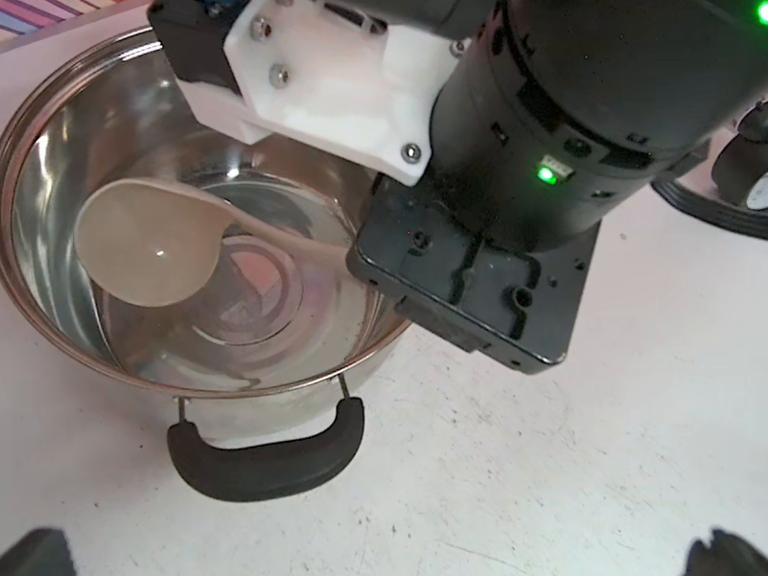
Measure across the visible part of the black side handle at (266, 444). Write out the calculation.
Actual span ≈ 8.2 cm
Edge pixels: (171, 458), (363, 430)
Span in pixels = √((363 - 171)² + (458 - 430)²) = 194 px
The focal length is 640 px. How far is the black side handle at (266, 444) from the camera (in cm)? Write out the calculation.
Depth = focal length · actual span / span in pixels = 640 · 8.2 / 194 = 27.1 cm
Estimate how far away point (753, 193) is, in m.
0.54
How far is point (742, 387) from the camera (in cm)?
47.4
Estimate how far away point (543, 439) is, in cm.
42.5
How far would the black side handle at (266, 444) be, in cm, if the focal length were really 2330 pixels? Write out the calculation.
Depth = focal length · actual span / span in pixels = 2330 · 8.2 / 194 = 98.5 cm
